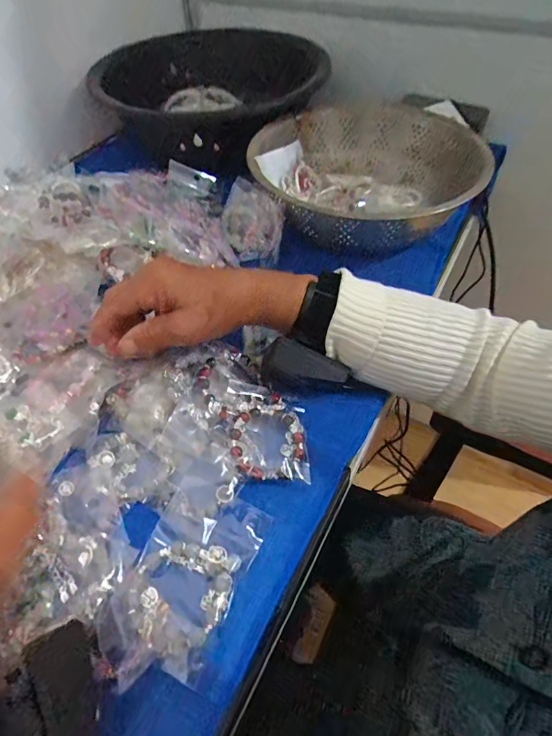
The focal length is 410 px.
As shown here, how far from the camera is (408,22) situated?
25.86 inches

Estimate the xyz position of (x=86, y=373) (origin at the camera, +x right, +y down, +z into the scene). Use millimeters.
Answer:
(-156, 4, 336)

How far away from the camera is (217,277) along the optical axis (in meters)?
0.310

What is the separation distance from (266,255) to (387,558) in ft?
1.282

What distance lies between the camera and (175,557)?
0.269m

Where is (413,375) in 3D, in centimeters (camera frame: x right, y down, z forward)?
(11.4, 0.6, 33.7)

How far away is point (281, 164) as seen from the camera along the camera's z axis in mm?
512

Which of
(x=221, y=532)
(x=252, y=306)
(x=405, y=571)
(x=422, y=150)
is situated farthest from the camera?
(x=422, y=150)

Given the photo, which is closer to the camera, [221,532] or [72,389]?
[221,532]

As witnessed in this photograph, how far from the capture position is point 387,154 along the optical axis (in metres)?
0.578

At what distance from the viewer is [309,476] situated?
31.1 centimetres

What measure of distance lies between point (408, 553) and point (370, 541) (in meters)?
0.047

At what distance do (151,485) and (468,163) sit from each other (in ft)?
1.748

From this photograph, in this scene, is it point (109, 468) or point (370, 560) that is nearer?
point (109, 468)

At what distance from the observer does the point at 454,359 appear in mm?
330

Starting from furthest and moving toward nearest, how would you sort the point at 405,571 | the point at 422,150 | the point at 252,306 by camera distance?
the point at 422,150 → the point at 405,571 → the point at 252,306

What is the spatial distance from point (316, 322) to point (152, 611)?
0.230 m

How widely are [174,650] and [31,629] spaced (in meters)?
0.084

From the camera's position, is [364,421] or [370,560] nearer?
[364,421]

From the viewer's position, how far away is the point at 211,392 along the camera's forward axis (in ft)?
1.097

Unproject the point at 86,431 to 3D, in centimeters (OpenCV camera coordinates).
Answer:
(-14.9, 5.0, 32.0)

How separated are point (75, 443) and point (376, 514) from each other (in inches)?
15.86

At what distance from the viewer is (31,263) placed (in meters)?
0.420
